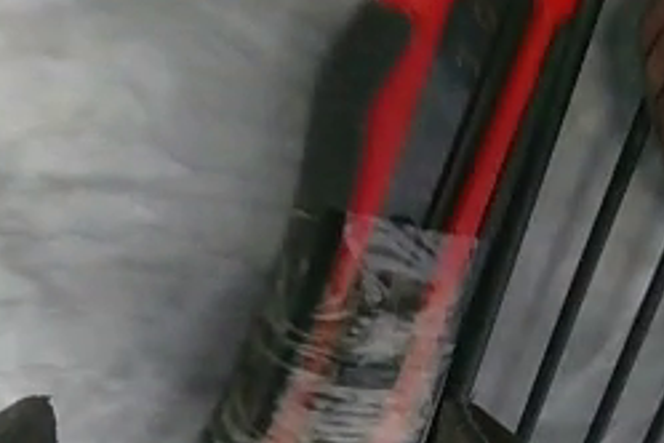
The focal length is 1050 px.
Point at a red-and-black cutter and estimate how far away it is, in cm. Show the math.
Pixel: (430, 73)
Edges: (302, 171), (479, 239)
Apparent size = √((479 − 302)² + (239 − 171)²) = 190 px
Physical size ≈ 2.9 cm
Depth = focal length × physical size ÷ apparent size = 1050 × 2.9 ÷ 190 = 16.0 cm
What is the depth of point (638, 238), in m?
0.194
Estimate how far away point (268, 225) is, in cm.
17.3
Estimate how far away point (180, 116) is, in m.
0.159
